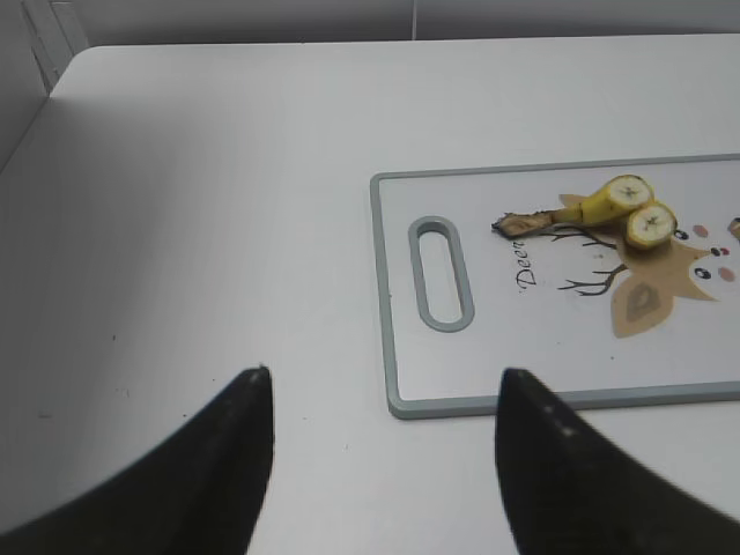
Would you say the board at [398, 348] is left or right of the gripper?
Answer: right
I need the approach-axis distance from the fingertips to the board at [398, 348]. Measure in cm. A rough figure will do. Just the number.
Answer: 24
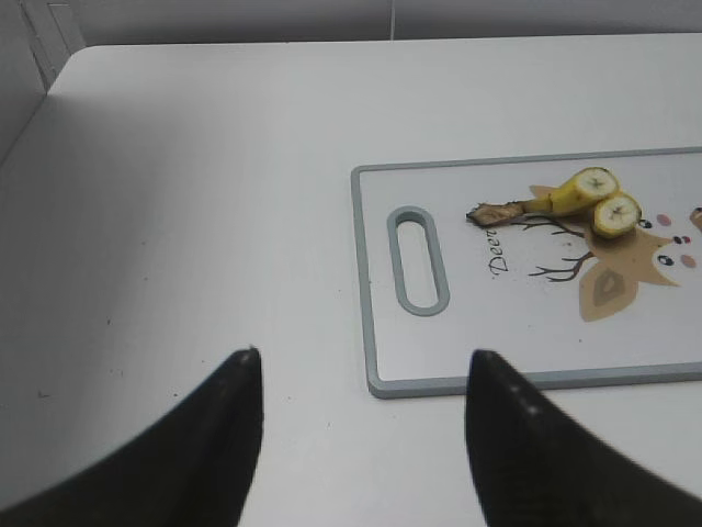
Would you say the board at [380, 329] is left or right of the gripper?
Answer: right
I need the approach-axis distance from the fingertips to the board. Measure in cm. A rough figure will do. Just the number.
Answer: 24
